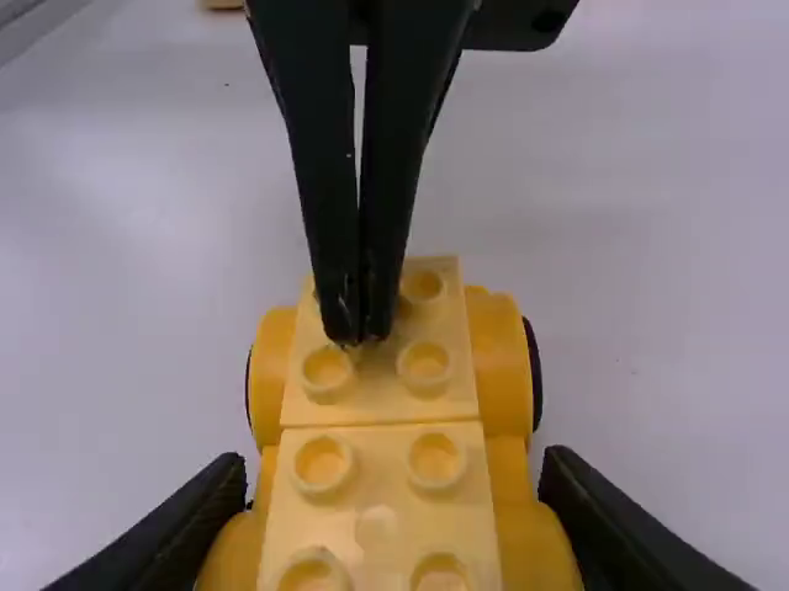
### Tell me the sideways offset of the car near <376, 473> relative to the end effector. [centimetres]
left: 0.4 centimeters

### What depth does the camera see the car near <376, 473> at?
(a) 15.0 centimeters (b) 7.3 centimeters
b

